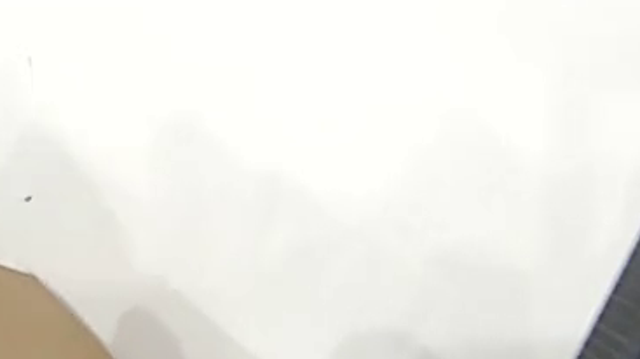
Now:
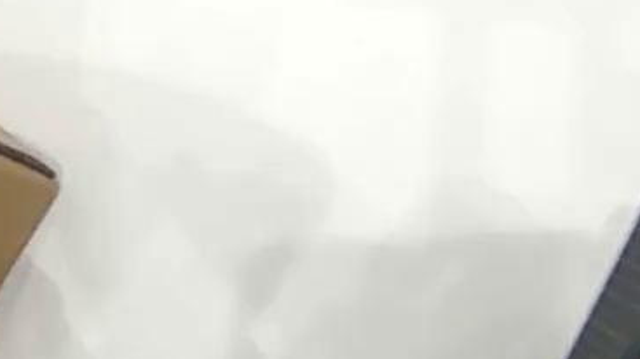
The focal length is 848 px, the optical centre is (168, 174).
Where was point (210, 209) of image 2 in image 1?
out of view
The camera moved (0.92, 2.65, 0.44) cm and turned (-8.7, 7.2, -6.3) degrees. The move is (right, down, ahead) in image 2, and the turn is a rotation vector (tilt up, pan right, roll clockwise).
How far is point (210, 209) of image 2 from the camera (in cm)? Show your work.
Same point in image 1: out of view, so can't triangulate
Depth ≈ 16.9 cm
